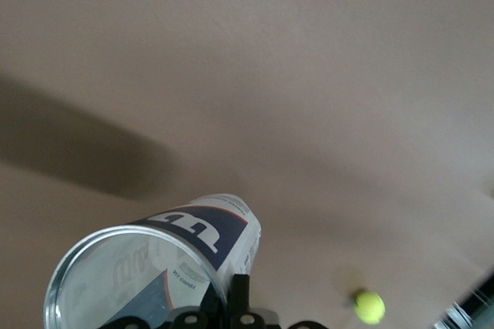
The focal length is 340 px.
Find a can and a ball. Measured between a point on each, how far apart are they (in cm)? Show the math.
Can: pixel (146, 267), depth ≈ 21.7 cm
Ball: pixel (368, 302), depth ≈ 76.2 cm
Difference across the image ≈ 39.7 cm
Depth difference = 76.2 − 21.7 = 54.5 cm
Distance = √(difference across the image² + depth difference²) = √(39.7² + 54.5²) = 67.4 cm
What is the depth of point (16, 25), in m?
0.268
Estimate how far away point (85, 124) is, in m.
0.332
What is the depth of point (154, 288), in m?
0.212
